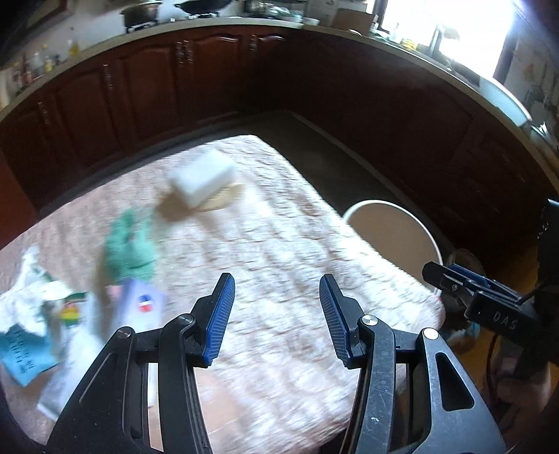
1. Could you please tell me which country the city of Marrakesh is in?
Morocco
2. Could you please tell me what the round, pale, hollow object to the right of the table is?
It looks like an open, round container, such as a bucket or bin.
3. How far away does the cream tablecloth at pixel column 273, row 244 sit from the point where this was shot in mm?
around 258mm
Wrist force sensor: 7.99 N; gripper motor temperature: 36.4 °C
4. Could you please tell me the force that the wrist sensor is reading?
7.99 N
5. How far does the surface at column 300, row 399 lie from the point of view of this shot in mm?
around 144mm
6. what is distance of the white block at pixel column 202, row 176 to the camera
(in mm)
around 266mm
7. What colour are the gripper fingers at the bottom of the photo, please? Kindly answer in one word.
Black
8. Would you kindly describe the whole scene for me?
This is a kitchen with a table covered by a light patterned cloth, with bags and packages gathered on its left side. Dark wooden cabinets run along the back under a counter holding various kitchen items. Black gripper fingers reach in from the bottom of the view.
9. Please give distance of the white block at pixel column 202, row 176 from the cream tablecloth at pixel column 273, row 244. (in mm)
around 127mm
